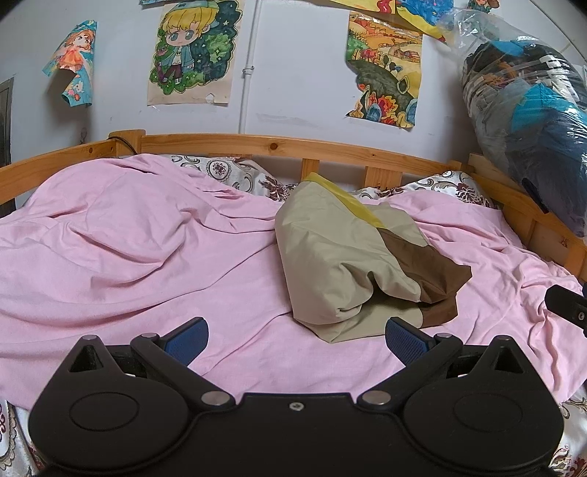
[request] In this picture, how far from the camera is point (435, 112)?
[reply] I'd say 76cm.
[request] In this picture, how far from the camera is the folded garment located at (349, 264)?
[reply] I'd say 30cm.
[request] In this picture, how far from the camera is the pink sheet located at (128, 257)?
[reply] I'd say 32cm.
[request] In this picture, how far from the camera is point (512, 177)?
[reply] I'd say 53cm.
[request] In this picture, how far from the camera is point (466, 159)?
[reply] I'd say 84cm.
